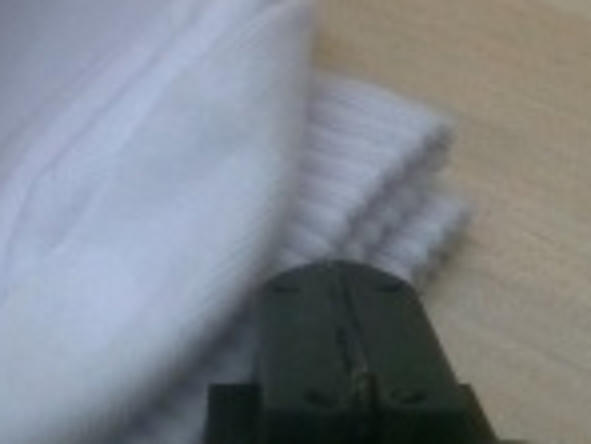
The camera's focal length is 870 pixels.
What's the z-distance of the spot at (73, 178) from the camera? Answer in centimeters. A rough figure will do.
about 10 cm

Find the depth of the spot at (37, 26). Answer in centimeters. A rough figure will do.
about 10 cm

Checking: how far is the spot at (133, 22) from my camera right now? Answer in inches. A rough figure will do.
about 4 in

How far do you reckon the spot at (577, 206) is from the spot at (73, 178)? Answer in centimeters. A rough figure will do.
about 7 cm

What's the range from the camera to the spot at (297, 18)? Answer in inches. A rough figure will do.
about 4 in

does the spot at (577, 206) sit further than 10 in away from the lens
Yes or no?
no

